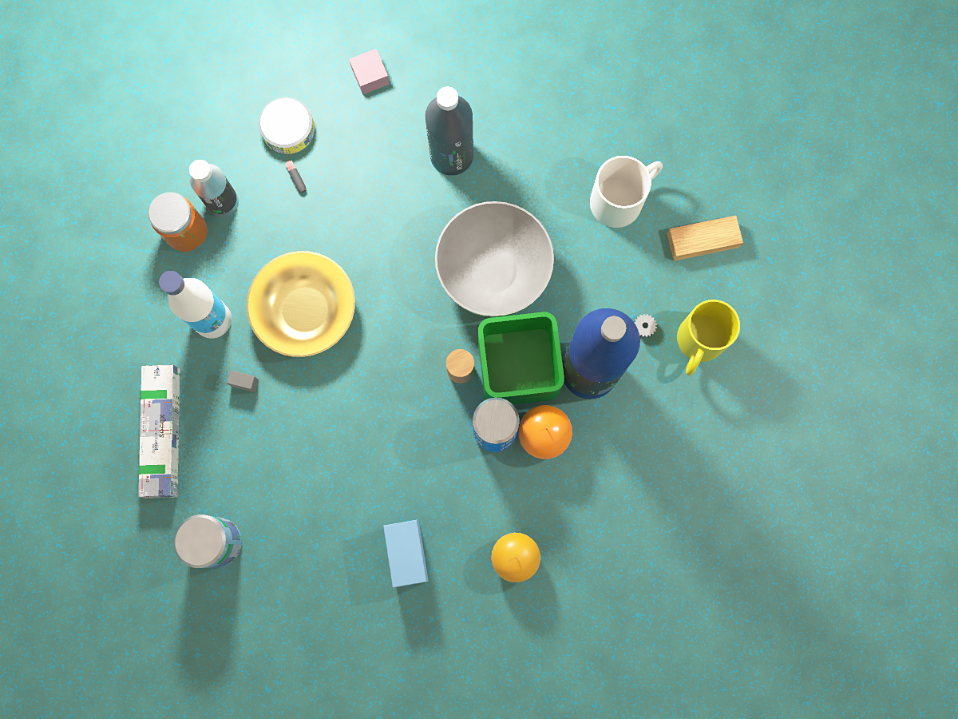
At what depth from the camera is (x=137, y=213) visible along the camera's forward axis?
170.6 centimetres

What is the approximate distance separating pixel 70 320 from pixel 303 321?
0.364 m

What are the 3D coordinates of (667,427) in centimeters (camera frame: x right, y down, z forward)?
(28.7, 10.3, 164.0)

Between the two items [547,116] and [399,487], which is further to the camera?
[547,116]

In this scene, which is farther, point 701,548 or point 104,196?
point 104,196

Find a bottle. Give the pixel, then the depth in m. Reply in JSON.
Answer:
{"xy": [195, 304], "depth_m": 1.514}

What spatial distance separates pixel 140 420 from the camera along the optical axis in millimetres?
1606

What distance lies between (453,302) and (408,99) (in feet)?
1.136

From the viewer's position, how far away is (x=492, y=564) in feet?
5.126

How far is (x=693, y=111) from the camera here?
173.5cm

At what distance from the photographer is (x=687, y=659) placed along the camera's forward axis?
1.576 metres

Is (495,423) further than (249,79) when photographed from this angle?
No

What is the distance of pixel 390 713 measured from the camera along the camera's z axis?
5.129 feet

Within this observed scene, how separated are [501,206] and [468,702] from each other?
29.11 inches

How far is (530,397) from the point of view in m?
1.593

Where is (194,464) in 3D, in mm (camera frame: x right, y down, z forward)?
(-433, 160, 1631)

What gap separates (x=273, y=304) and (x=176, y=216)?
0.197 meters

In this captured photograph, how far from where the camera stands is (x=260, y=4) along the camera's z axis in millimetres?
1772
